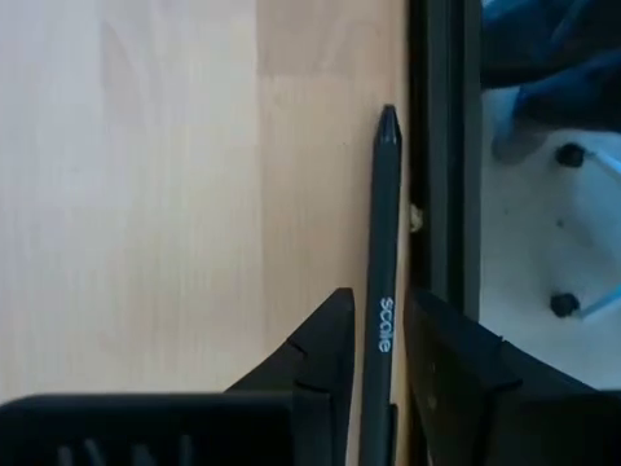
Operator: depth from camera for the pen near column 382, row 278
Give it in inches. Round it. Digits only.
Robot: 5
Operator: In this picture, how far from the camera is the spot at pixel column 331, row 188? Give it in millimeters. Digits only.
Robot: 142
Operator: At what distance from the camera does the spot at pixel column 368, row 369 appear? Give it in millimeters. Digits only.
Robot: 138
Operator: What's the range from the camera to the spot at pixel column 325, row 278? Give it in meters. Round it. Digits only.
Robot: 0.14
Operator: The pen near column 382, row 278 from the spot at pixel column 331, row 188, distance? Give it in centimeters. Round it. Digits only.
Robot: 3
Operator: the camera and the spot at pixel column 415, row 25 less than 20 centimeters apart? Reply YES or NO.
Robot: YES
